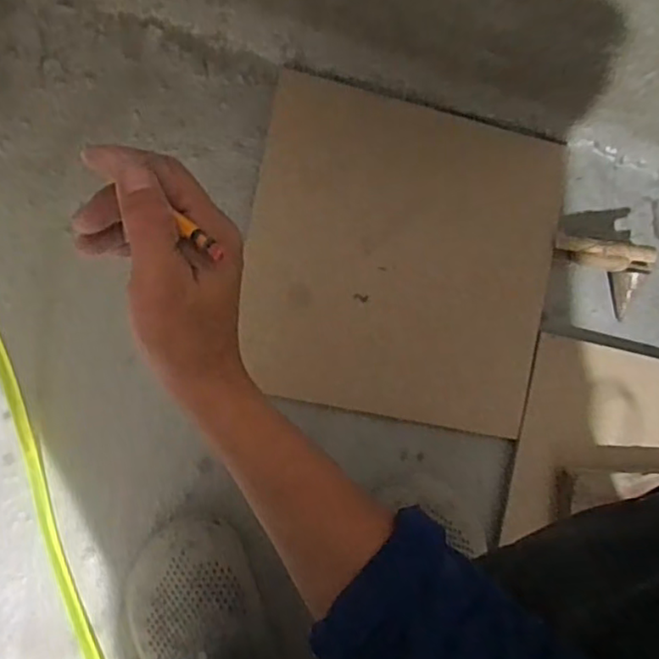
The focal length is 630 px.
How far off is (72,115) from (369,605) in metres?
0.47

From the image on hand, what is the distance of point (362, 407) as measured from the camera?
587 millimetres

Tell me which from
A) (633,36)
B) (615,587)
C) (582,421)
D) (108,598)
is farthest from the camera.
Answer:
(582,421)

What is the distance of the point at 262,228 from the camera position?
0.56m

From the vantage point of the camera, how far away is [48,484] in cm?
54.2

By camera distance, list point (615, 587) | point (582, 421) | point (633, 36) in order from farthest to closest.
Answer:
point (582, 421)
point (633, 36)
point (615, 587)

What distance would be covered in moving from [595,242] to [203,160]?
0.37m

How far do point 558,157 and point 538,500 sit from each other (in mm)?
335

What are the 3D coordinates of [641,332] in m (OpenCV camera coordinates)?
(0.317, 0.003, 0.626)

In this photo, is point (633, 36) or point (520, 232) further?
point (520, 232)

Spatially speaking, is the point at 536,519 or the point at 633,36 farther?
the point at 536,519

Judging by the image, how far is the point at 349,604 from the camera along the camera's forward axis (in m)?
0.32

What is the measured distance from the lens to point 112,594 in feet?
1.80

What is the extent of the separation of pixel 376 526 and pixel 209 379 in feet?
0.37

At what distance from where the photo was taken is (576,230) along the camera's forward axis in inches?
23.90

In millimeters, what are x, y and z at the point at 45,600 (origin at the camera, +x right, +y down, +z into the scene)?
(-242, 231, 539)

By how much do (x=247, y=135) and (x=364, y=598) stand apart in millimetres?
413

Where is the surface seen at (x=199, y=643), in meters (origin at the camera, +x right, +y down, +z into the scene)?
(-0.105, 0.255, 0.507)

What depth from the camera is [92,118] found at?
21.77 inches

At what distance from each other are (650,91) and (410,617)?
442 mm

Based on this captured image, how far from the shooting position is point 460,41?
50.1cm

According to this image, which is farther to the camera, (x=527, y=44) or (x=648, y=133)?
(x=648, y=133)

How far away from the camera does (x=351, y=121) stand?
0.58m
